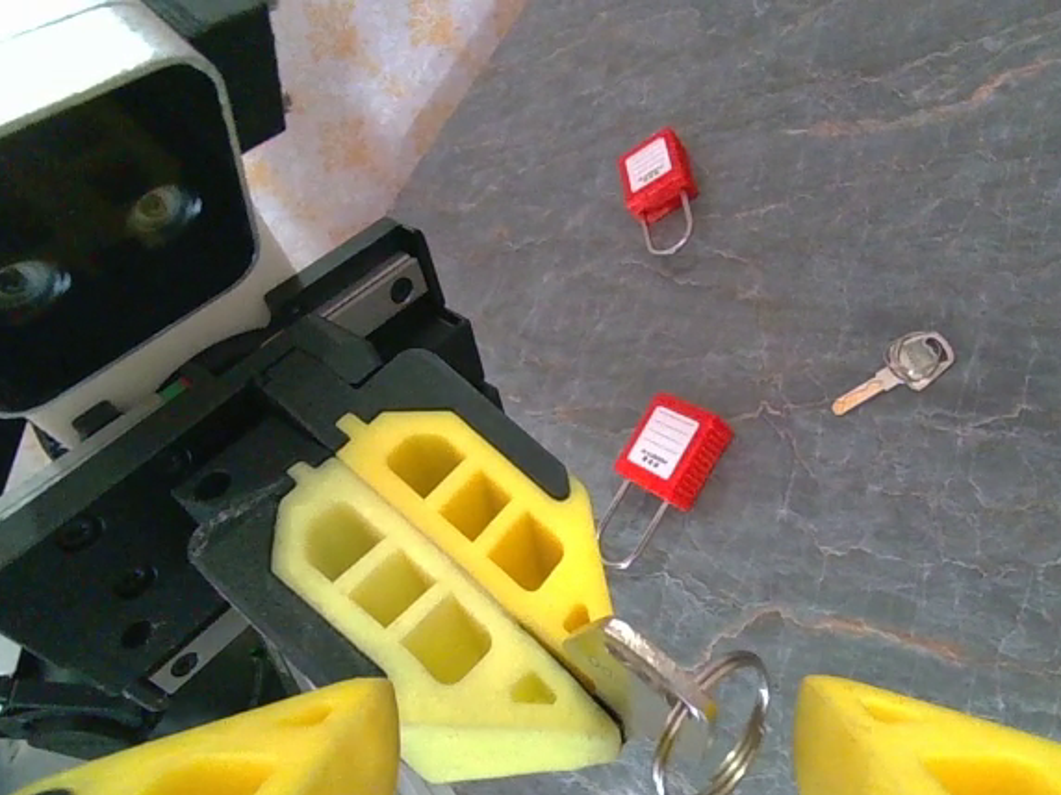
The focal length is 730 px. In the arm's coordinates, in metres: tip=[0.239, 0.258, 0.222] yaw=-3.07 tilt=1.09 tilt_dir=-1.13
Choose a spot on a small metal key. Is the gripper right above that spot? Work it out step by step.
Small metal key: at (922, 356)
Where the gripper would land: (641, 722)
Error right in the picture ≈ 0.029 m
Error up in the picture ≈ 0.163 m
Picture right, in the arm's axes = (cos(yaw), sin(yaw)) = (cos(-3.07), sin(-3.07)) = (-0.997, -0.072)
Picture up, in the arm's axes = (-sin(yaw), cos(yaw)) = (0.072, -0.997)
Move = error right × picture right + error up × picture up = 0.029 × (-0.997, -0.072) + 0.163 × (0.072, -0.997) = (-0.017, -0.165) m
Goal = tip + move = (0.239, 0.258) + (-0.017, -0.165) = (0.222, 0.093) m
Distance to move = √((-0.017)² + (-0.165)²) = 0.166 m
Lined up (within 0.02 m)? 0.166 ≥ 0.02, so no
